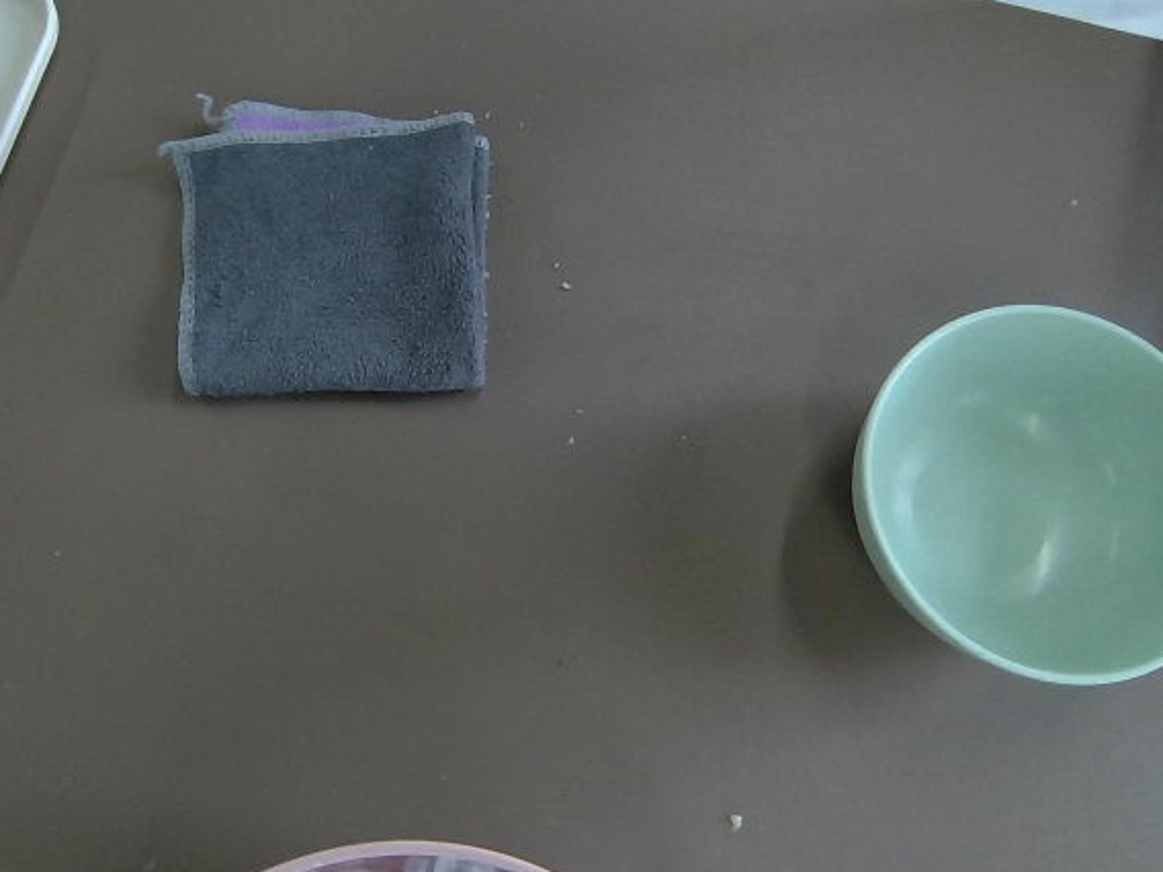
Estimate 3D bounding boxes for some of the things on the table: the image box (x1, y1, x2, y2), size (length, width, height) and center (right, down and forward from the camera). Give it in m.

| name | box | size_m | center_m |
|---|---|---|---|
| gray cloth | [162, 115, 489, 397] | [0.129, 0.121, 0.017] | [-0.105, -0.076, 0.391] |

